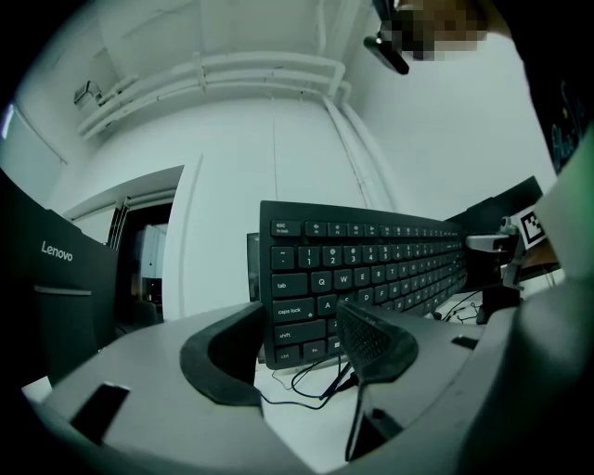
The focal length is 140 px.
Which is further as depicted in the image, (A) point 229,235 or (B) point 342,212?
(A) point 229,235

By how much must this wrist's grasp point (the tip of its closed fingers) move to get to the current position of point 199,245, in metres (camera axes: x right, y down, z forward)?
(-0.478, -0.008, 0.462)

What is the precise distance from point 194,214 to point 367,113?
1848mm

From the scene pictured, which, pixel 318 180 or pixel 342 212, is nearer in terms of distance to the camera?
pixel 342 212

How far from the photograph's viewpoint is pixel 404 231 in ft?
0.378

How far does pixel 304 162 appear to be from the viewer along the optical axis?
2.693 ft

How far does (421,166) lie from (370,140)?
17.24 inches

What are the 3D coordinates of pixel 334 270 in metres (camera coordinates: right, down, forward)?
(0.026, 0.026, 0.100)

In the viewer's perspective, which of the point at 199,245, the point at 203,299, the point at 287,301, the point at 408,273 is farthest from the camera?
the point at 199,245

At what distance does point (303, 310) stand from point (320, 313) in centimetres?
1.4

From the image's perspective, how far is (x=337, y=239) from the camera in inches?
4.05

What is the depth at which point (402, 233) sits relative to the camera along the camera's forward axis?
11.4 cm

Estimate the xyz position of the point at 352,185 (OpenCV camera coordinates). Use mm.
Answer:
(327, -317, 815)

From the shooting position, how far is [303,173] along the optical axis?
79.1 centimetres

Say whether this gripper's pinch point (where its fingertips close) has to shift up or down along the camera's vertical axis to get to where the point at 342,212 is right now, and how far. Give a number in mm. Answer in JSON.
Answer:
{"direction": "up", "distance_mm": 71}

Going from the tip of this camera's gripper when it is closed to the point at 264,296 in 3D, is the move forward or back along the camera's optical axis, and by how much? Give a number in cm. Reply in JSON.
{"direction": "back", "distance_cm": 2.0}

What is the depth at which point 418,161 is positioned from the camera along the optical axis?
772 millimetres

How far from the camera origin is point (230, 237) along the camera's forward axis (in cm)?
60.8

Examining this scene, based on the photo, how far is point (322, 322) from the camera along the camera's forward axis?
0.092 metres

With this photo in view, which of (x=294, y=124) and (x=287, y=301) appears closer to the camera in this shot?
(x=287, y=301)

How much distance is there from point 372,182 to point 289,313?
2.718 feet

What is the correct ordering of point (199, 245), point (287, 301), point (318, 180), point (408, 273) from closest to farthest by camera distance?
1. point (287, 301)
2. point (408, 273)
3. point (199, 245)
4. point (318, 180)

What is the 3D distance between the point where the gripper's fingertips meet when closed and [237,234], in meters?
0.592

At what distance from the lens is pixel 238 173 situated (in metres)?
0.727

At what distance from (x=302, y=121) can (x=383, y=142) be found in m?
0.765

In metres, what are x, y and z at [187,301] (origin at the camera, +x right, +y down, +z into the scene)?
(-0.488, 0.286, 0.483)

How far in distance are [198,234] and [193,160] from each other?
516mm
